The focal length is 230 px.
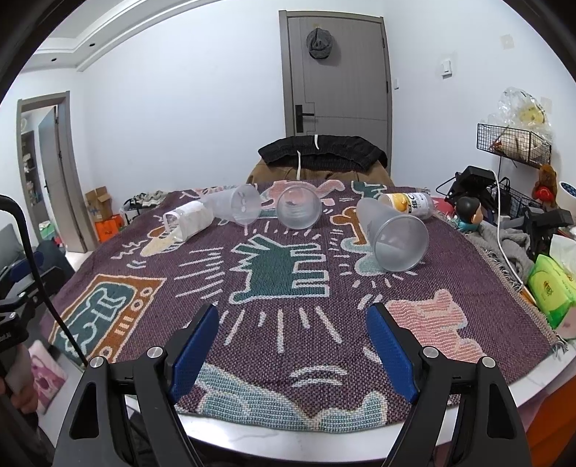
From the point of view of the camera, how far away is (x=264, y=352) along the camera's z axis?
20.0cm

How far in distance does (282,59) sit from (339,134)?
808mm

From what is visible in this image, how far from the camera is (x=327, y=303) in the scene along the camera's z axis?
25.6 centimetres

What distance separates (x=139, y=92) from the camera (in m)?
1.521

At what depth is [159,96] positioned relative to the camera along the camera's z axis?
156.0cm

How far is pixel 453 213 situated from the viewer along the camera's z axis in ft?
1.508

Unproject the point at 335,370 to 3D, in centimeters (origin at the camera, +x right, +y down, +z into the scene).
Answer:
(4.4, 12.5, 17.6)

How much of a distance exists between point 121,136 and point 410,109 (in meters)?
2.645

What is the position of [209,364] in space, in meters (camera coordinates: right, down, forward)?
(-0.079, 0.128, 0.185)

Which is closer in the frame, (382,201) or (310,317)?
(310,317)

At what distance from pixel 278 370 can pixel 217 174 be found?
6.399 ft

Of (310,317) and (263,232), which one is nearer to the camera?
(310,317)

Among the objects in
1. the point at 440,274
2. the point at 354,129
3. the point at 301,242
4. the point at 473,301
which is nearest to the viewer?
the point at 473,301

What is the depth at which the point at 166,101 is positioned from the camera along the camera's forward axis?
5.224ft

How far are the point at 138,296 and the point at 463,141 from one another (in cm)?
128.1

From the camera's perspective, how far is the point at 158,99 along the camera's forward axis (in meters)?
1.577

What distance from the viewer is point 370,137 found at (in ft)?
5.557

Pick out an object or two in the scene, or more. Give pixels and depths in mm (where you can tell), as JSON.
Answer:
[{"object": "black garment", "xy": [321, 152], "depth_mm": 820}, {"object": "white label", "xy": [188, 224], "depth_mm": 420}, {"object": "yellow-labelled bottle", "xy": [407, 205], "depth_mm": 416}, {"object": "small figurine", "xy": [467, 212], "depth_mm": 356}, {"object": "green tissue pack", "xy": [553, 287]}]
